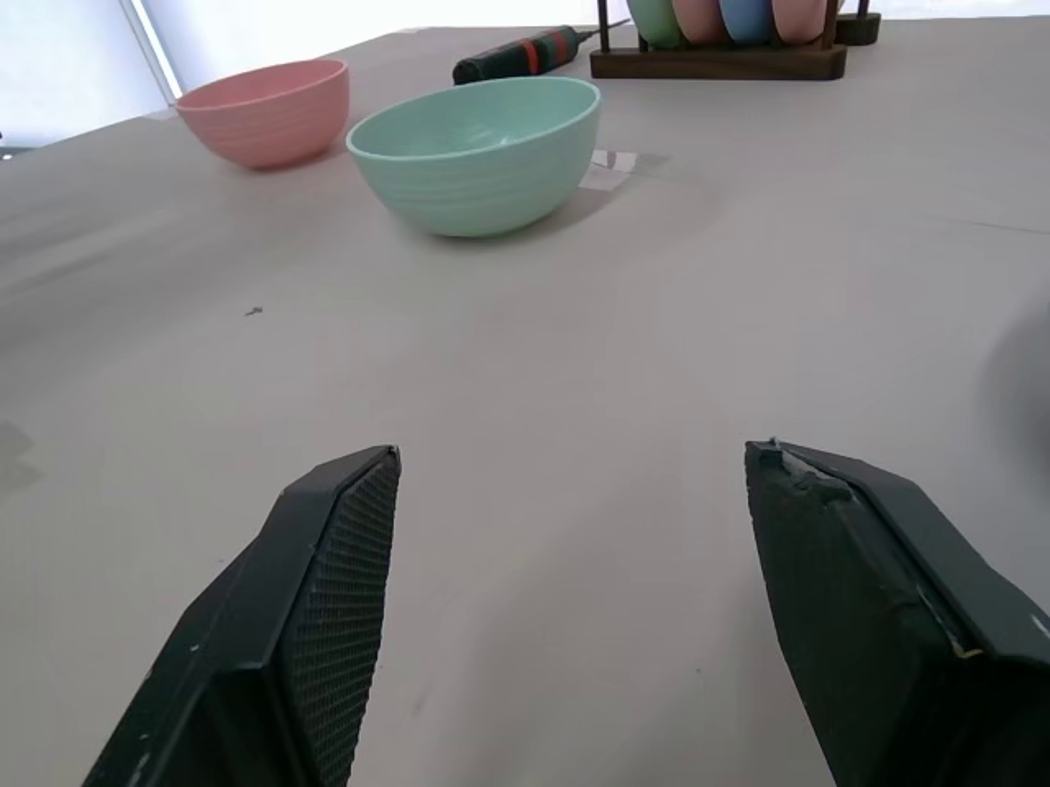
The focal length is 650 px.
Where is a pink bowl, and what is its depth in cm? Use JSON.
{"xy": [274, 115], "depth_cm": 44.8}
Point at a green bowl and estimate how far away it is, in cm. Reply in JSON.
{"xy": [476, 159], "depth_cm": 27.5}
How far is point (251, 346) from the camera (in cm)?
27.9
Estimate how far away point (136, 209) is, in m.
0.472
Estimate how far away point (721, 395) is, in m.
0.205
